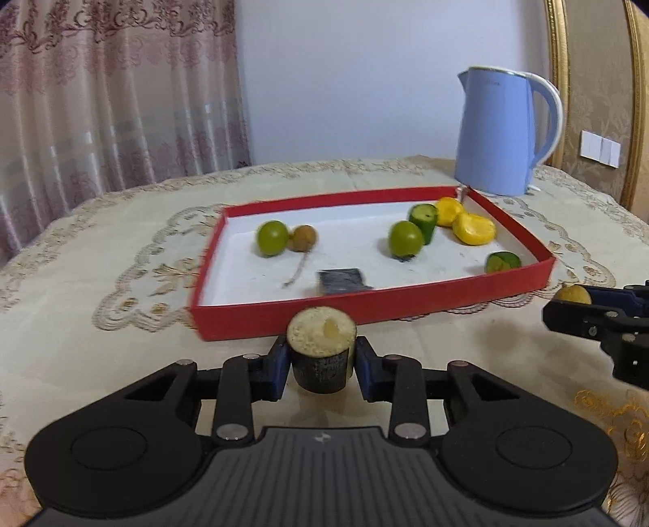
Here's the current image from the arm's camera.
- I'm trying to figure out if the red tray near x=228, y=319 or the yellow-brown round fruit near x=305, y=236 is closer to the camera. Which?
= red tray
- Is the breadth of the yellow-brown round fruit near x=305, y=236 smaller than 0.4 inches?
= no
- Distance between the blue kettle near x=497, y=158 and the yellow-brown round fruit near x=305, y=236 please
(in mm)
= 380
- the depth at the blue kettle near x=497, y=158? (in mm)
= 433
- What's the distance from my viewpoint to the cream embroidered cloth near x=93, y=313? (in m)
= 0.237
